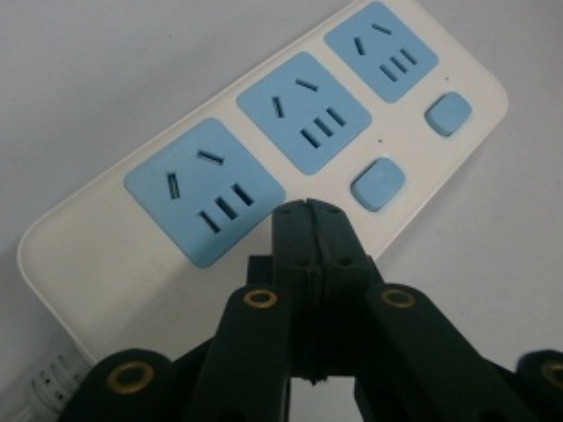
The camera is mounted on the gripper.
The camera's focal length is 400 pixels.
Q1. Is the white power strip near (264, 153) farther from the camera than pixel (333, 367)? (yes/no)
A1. yes

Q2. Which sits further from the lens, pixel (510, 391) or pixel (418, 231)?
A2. pixel (418, 231)

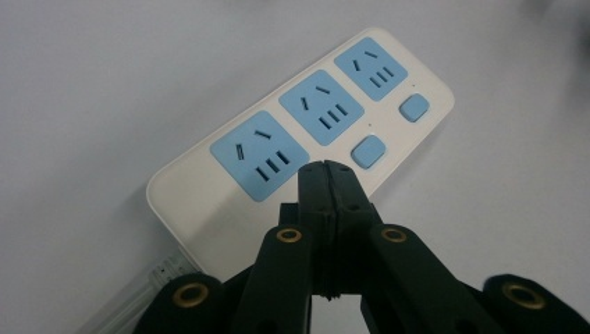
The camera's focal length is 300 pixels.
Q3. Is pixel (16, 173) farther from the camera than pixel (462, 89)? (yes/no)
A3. no

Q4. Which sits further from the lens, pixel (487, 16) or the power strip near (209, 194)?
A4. pixel (487, 16)

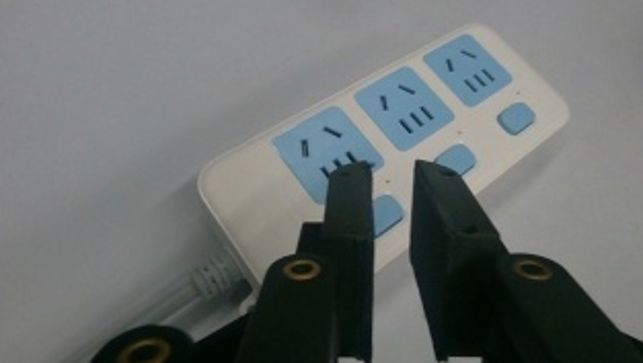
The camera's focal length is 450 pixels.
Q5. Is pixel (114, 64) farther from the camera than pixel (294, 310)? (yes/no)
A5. yes

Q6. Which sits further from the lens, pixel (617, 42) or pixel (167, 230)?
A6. pixel (617, 42)

